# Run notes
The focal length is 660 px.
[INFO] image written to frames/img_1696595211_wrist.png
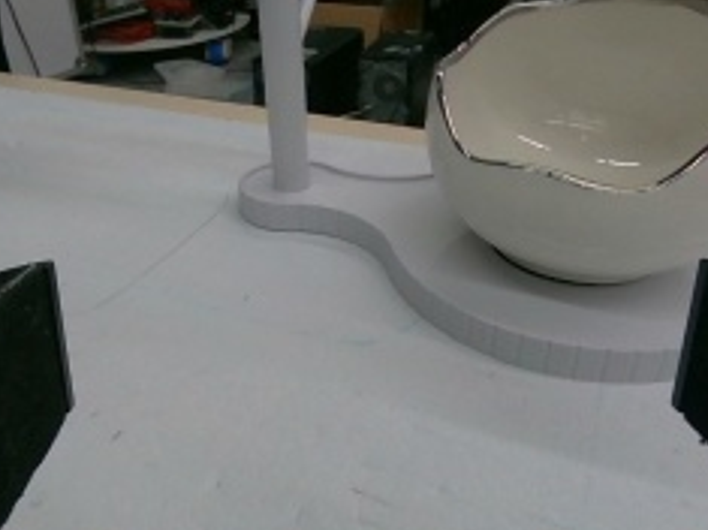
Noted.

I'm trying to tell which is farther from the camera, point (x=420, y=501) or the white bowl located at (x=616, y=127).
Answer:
white bowl located at (x=616, y=127)
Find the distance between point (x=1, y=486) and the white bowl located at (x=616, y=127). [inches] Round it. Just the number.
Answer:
12
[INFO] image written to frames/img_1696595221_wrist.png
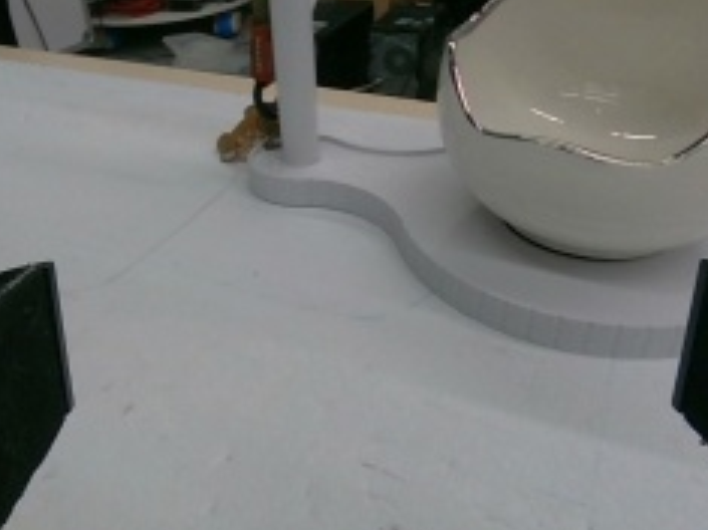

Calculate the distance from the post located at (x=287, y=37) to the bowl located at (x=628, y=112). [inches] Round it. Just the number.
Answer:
6
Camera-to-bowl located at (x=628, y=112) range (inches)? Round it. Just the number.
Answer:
12
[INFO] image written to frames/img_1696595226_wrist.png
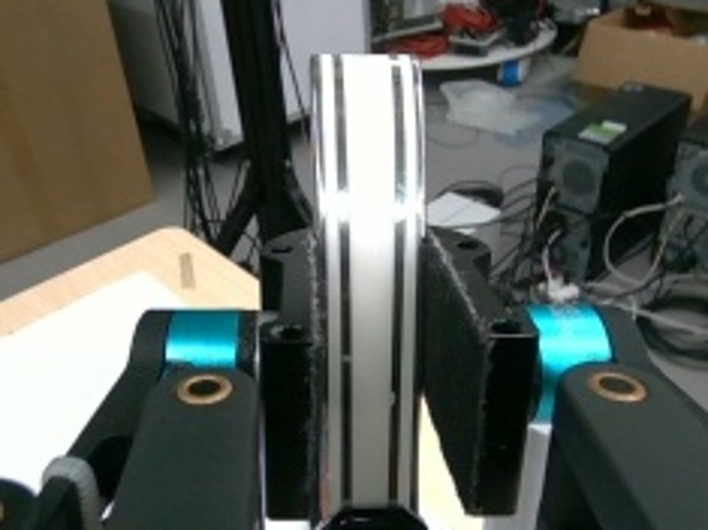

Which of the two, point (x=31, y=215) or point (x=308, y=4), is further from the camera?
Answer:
point (x=308, y=4)
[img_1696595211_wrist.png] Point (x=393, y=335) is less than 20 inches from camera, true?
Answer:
Yes
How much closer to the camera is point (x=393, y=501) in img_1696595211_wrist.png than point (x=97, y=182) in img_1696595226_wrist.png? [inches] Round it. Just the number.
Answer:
73
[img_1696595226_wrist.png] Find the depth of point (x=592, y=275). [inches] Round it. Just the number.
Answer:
64
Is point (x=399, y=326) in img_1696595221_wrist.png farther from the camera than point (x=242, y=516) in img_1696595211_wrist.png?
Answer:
Yes
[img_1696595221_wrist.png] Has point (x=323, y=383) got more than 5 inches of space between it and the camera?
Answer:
Yes
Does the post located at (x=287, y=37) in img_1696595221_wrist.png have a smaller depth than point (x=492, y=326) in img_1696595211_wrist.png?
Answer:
No
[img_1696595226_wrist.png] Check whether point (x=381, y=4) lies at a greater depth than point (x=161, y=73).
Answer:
Yes
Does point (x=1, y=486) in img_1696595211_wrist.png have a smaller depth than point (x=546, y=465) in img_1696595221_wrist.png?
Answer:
Yes
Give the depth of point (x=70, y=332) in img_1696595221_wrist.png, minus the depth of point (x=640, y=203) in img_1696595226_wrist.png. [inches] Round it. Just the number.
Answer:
-54
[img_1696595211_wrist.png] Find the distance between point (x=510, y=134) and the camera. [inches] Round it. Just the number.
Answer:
12
